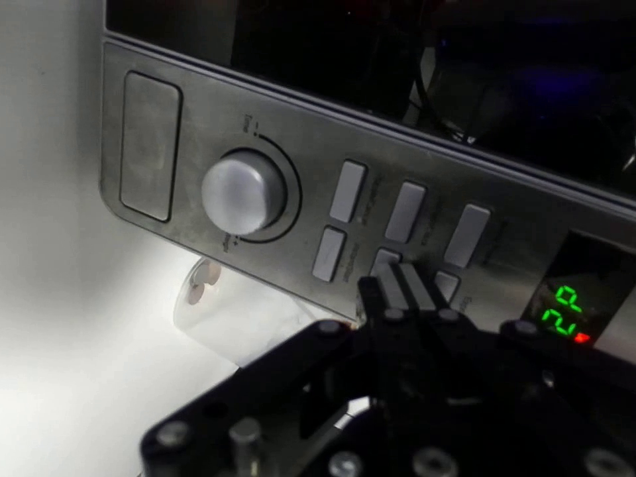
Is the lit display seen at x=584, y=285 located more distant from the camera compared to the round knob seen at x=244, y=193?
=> nope
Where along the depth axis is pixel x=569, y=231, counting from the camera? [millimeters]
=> ~157 millimeters
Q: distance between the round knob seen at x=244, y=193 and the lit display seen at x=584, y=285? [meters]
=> ~0.124 meters
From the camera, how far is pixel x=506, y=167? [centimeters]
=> ~15.7 centimeters
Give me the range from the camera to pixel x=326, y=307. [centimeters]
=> ~20.5 centimeters
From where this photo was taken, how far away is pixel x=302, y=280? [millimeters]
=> ~205 millimeters
